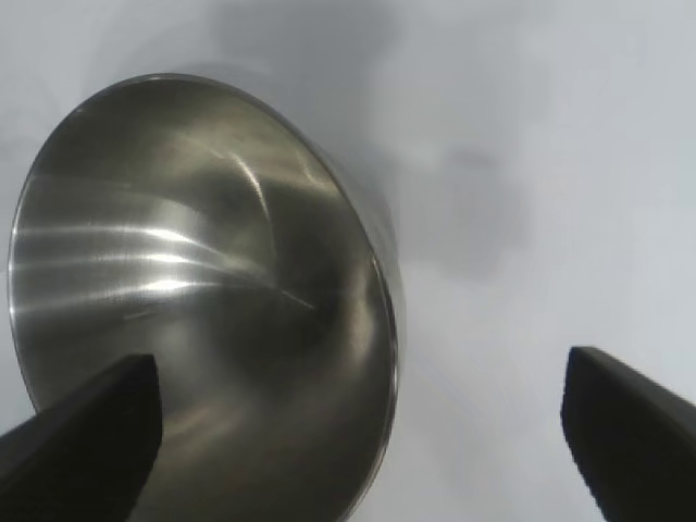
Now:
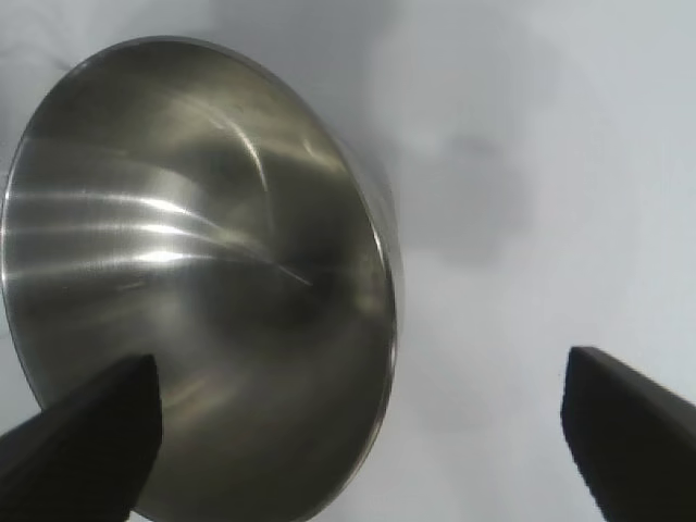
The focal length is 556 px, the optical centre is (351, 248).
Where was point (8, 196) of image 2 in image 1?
[15, 232]
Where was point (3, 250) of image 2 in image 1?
[11, 284]
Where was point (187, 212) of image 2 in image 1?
[191, 241]
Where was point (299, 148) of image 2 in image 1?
[299, 175]
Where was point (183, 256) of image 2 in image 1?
[188, 283]
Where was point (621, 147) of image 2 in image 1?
[614, 164]
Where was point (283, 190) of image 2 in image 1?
[284, 216]
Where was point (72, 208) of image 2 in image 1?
[78, 241]
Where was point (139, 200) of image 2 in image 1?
[144, 231]
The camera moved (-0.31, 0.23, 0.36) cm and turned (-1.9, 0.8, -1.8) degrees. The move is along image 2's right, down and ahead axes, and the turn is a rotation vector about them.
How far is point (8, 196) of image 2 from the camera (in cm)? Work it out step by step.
In image 1: (15, 232)
Lens distortion: small
Corrected for the turn = (15, 232) rotated by (1.9, -0.8, 1.8) degrees = (5, 203)
Shift in y = 203 - 196 = 7 px, too small to triangulate
Depth by eye ≈ 23.7 cm
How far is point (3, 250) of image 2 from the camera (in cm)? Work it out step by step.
In image 1: (11, 284)
Lens distortion: small
Corrected for the turn = (11, 284) rotated by (1.9, -0.8, 1.8) degrees = (0, 255)
Shift in y = 255 - 250 = 5 px, too small to triangulate
Depth by eye ≈ 24.1 cm
